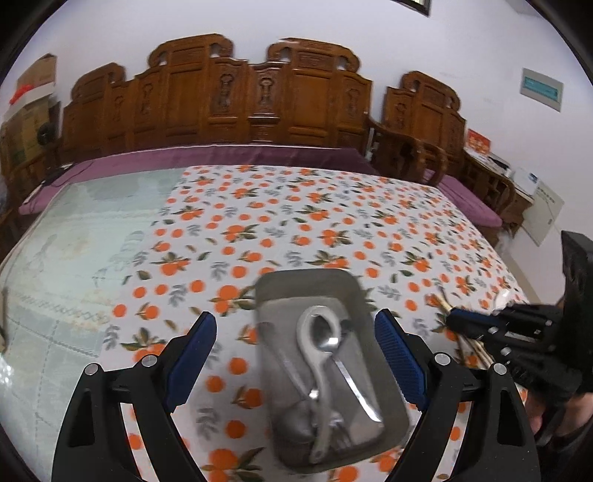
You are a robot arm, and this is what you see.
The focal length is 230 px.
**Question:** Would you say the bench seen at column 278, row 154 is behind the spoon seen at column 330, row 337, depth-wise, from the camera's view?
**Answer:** Yes.

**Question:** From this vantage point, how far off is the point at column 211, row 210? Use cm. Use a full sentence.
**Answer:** Seen from the camera, the point at column 211, row 210 lies at a depth of 42.3 cm.

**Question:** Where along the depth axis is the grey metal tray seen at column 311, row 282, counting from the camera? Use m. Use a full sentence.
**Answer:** Looking through the camera, the grey metal tray seen at column 311, row 282 is about 0.278 m away.

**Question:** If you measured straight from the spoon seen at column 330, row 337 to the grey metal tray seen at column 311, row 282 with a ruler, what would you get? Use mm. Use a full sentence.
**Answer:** The real-world distance between the spoon seen at column 330, row 337 and the grey metal tray seen at column 311, row 282 is approximately 72 mm.

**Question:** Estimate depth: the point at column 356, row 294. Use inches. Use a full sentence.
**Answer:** The distance from the camera to the point at column 356, row 294 is 10.3 in.

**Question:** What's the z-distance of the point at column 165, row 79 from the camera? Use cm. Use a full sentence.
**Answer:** Along the camera's viewing axis, the point at column 165, row 79 is 84.4 cm out.

